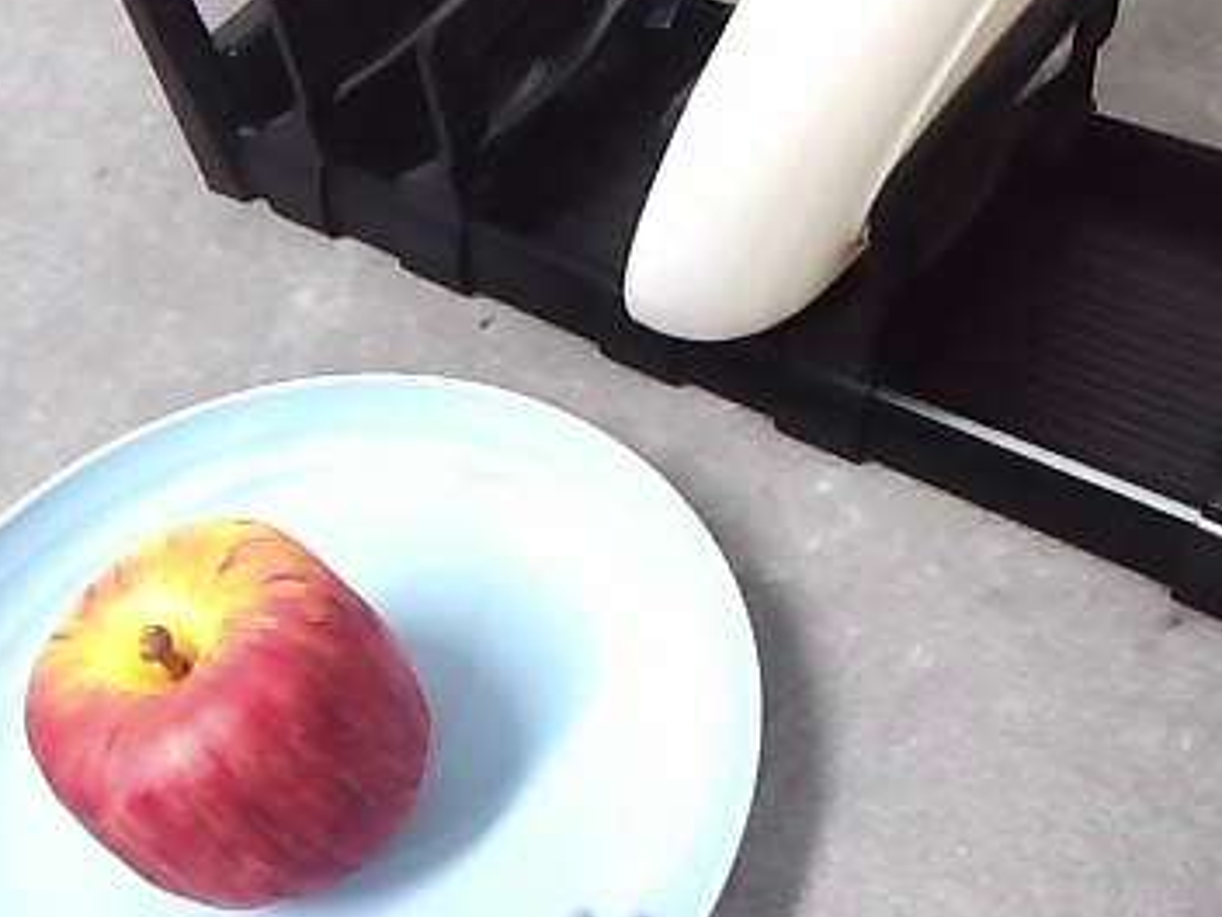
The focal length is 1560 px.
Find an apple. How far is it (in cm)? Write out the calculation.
Position in the image: (227, 713)
Edges: (92, 580), (370, 858)
Size in pixels = √((370 - 92)² + (858 - 580)²) = 393 px
True size ≈ 7.5 cm
Distance from the camera = focal length · true size / size in pixels = 1560 · 7.5 / 393 = 29.8 cm
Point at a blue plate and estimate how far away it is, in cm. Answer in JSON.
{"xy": [550, 651], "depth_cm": 35.1}
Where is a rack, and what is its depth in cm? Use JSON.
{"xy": [1070, 286], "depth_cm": 38.2}
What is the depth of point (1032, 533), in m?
0.35
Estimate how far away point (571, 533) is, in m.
0.36
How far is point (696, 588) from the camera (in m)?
0.34
